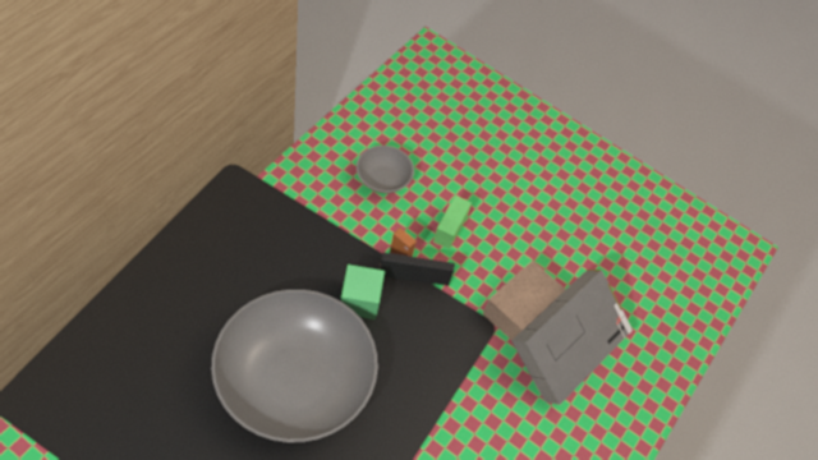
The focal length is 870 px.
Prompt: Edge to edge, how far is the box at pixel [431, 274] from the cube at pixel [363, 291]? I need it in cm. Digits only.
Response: 2

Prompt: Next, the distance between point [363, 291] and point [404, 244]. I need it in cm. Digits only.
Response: 9

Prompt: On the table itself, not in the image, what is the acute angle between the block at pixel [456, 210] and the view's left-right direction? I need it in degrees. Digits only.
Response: 65

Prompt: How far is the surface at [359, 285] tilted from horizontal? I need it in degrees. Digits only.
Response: 0

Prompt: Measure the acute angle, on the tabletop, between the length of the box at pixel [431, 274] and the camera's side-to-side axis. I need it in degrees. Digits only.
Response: 6

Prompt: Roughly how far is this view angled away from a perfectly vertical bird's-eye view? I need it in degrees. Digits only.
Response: 33

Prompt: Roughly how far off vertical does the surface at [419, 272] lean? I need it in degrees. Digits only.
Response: 0

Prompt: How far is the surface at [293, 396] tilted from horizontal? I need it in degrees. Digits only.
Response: 0

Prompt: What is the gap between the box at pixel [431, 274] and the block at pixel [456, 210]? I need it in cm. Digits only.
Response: 5

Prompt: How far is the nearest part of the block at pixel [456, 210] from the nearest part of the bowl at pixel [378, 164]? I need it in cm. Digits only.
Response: 7

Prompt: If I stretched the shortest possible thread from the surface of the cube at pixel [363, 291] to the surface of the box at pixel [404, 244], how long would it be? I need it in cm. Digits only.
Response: 5

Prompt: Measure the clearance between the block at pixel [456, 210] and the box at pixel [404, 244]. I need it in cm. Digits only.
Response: 5

